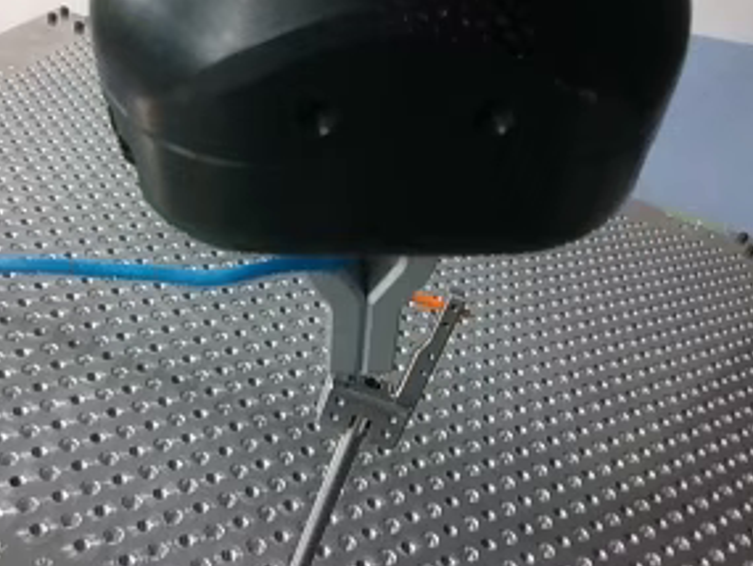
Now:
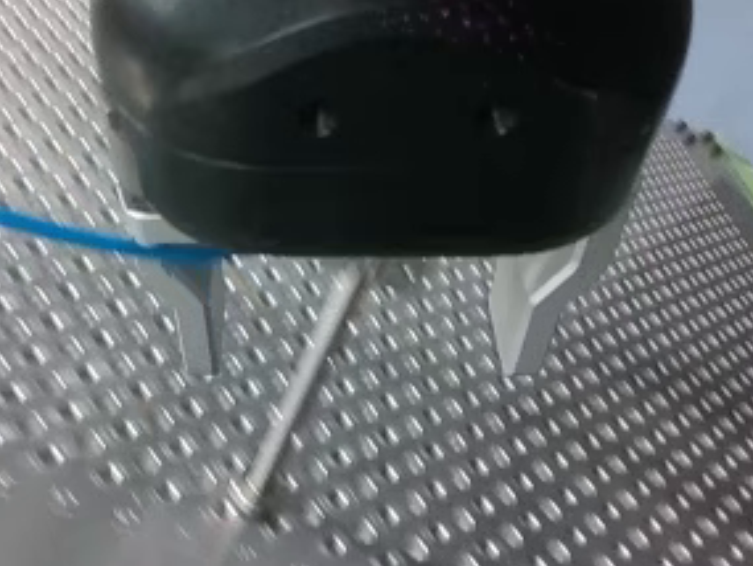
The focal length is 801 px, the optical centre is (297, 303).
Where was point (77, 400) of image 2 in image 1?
[150, 515]
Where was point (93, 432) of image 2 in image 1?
[161, 540]
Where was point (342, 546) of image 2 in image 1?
out of view
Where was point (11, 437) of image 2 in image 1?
[98, 543]
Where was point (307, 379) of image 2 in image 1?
[318, 504]
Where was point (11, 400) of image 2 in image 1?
[100, 513]
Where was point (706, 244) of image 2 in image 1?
[751, 359]
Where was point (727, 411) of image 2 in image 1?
[747, 526]
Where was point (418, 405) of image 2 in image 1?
[438, 520]
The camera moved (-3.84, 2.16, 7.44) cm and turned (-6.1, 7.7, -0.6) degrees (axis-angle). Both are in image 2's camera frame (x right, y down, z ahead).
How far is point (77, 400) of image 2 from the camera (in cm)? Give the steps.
Match in image 1: (150, 515)
Lens distortion: small
With the camera's turn undone = (150, 515) rotated by (6.1, -7.7, 0.6) degrees = (38, 429)
Parallax in x = 38 − 77 = -39 px
Pixels from centre = 38 − 297 = -259 px
Depth = (focal length × move right − pixels from centre × move ahead) ÷ parallax = (801 × (-3.84) − (-259) × 7.44) ÷ (-39) = (-3075.84 − (-1926.96)) ÷ (-39) = -1148.88 ÷ (-39) = 29.5 cm
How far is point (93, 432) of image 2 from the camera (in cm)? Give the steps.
Match in image 1: (161, 540)
Lens distortion: small
With the camera's turn undone = (161, 540) rotated by (6.1, -7.7, 0.6) degrees = (50, 454)
Parallax in x = 50 − 93 = -43 px
Pixels from centre = 50 − 297 = -247 px
Depth = (focal length × move right − pixels from centre × move ahead) ÷ parallax = (801 × (-3.84) − (-247) × 7.44) ÷ (-43) = (-3075.84 − (-1837.68)) ÷ (-43) = -1238.16 ÷ (-43) = 28.8 cm
